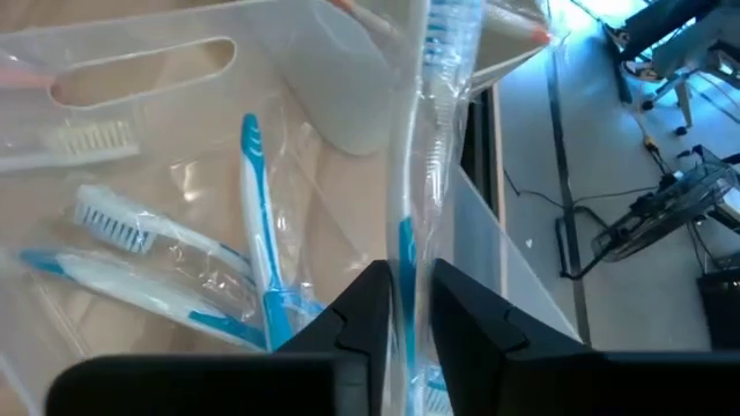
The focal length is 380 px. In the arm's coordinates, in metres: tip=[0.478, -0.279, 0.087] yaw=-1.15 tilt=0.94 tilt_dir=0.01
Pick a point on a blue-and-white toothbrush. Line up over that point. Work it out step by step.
Blue-and-white toothbrush: at (256, 188)
Where the gripper would land: (312, 319)
Error right in the picture ≈ -0.040 m
Error up in the picture ≈ 0.042 m
Picture right, in the arm's axes = (cos(yaw), sin(yaw)) = (cos(-1.15), sin(-1.15)) = (0.408, -0.913)
Picture up, in the arm's axes = (-sin(yaw), cos(yaw)) = (0.913, 0.408)
Move = error right · picture right + error up · picture up = -0.040 · (0.408, -0.913) + 0.042 · (0.913, 0.408) = (0.022, 0.054) m
Target = tip + move = (0.478, -0.279) + (0.022, 0.054) = (0.500, -0.225) m
Distance to move = √(0.022² + 0.054²) = 0.058 m
Lined up before the move (within 0.02 m)? 0.058 ≥ 0.02, so no
